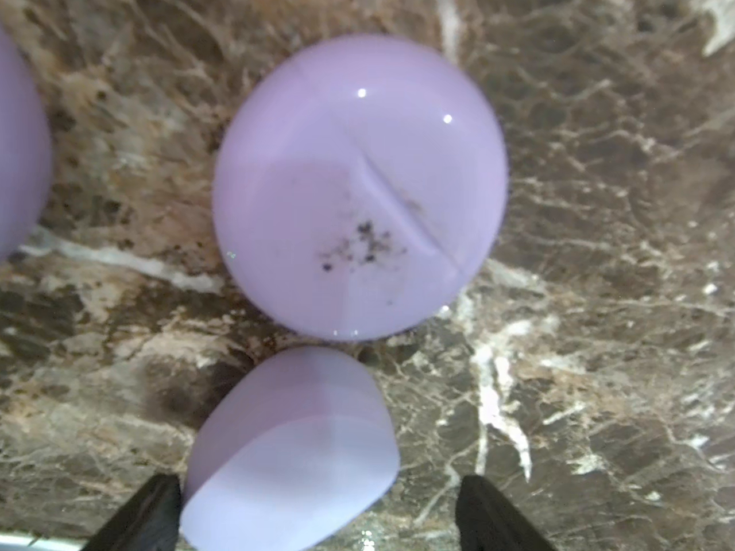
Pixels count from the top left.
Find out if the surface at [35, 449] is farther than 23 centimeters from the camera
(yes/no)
no
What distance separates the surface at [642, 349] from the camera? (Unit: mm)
It's 127 millimeters away.
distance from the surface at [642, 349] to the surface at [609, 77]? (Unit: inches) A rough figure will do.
3 inches
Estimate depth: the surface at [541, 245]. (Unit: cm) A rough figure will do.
About 10 centimeters.
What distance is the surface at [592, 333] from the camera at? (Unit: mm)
The camera is 118 millimeters from the surface at [592, 333].
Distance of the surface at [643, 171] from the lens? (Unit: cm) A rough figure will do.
Approximately 9 centimeters.
